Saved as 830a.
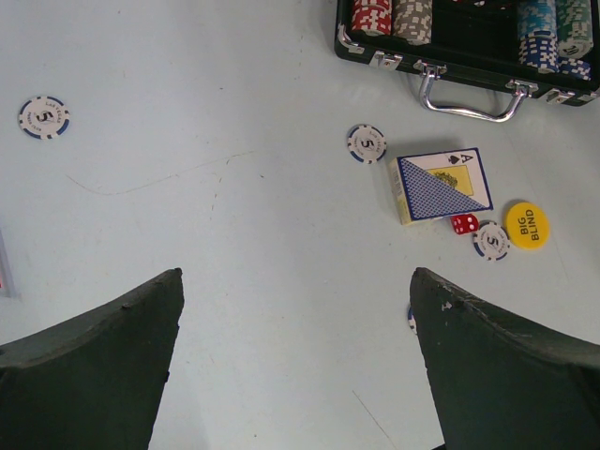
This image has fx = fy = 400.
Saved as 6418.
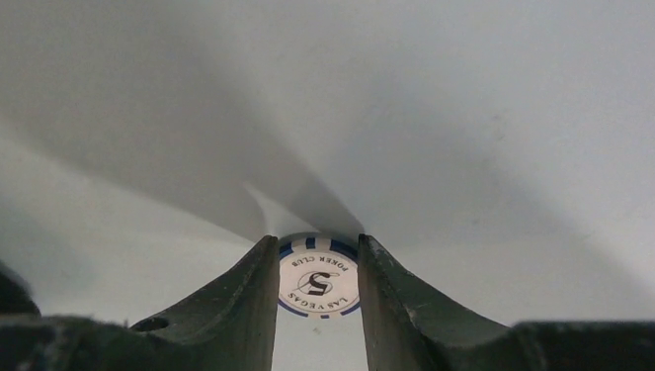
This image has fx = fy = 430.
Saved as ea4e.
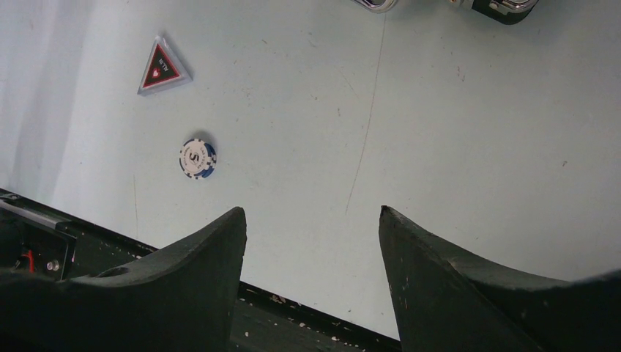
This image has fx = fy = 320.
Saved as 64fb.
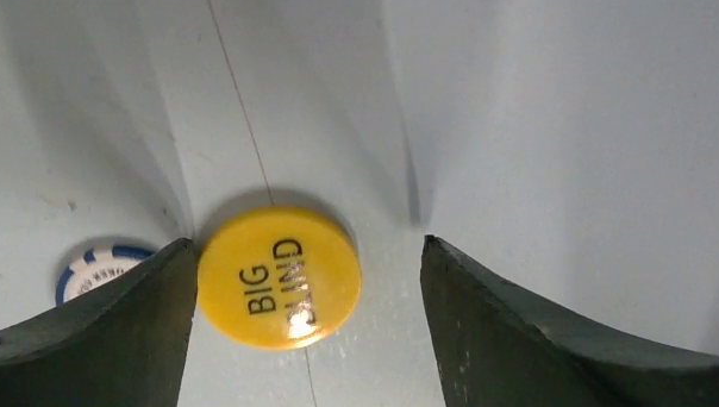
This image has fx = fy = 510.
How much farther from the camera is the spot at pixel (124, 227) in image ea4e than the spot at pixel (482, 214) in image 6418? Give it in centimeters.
23.4 centimetres.
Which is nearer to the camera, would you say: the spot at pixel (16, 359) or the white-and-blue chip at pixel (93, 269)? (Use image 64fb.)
The spot at pixel (16, 359).
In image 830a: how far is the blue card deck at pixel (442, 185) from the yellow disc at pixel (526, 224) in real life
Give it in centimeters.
Roughly 10.9 centimetres.
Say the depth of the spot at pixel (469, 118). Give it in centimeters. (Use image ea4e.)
Roughly 25.7 centimetres.
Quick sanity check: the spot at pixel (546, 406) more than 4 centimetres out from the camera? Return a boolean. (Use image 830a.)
True
